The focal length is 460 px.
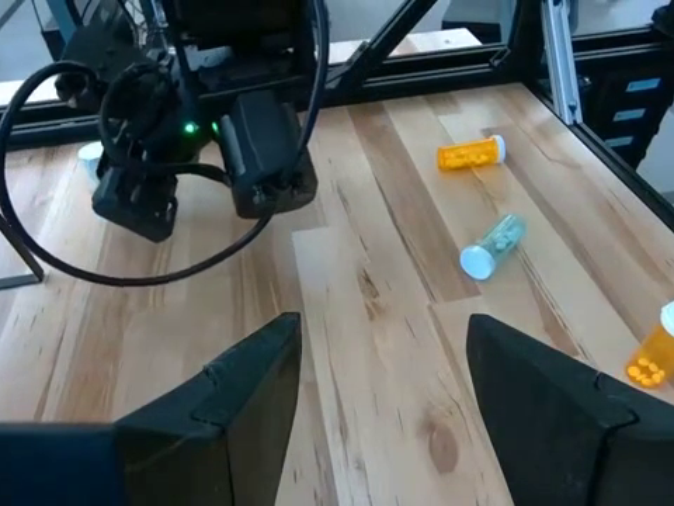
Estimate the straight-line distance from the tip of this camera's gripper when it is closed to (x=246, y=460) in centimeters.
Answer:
5.2

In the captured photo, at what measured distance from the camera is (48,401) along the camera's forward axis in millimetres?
299

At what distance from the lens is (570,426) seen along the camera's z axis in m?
0.065

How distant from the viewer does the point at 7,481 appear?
0.036m

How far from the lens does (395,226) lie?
1.303 feet

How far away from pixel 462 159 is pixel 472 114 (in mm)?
108

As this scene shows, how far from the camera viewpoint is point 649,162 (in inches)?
71.22

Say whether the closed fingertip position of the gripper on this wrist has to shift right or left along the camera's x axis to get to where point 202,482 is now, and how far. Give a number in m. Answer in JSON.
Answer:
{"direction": "left", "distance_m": 0.028}

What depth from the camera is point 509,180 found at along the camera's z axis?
43.3cm

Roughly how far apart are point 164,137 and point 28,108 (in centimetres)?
37.5

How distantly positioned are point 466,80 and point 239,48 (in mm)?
377

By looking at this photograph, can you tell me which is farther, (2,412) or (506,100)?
(506,100)

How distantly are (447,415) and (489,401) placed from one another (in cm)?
20.1

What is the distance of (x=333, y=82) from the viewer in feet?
1.751

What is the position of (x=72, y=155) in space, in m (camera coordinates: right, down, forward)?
(-0.288, -0.106, 0.502)

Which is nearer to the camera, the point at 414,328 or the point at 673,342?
the point at 673,342

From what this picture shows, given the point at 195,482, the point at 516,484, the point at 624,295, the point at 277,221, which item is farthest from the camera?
the point at 277,221

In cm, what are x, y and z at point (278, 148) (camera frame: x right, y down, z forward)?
(-3.2, -5.8, 25.2)

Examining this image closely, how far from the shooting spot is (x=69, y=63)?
11.15 inches

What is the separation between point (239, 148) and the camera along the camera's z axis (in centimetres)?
25.7

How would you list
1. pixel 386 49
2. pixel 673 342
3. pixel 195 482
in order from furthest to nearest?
1. pixel 386 49
2. pixel 673 342
3. pixel 195 482

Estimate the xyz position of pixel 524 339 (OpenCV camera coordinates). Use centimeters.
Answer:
(3.7, 1.7, 8.9)

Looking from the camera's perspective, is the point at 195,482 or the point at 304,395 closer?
the point at 195,482

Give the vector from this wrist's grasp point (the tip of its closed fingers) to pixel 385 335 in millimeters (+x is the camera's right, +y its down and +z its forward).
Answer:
(21, 38, 212)

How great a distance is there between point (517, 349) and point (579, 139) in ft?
1.559

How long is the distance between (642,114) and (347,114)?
1.383ft

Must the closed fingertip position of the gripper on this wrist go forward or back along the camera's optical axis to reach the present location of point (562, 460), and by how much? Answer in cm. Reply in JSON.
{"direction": "back", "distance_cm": 4.2}
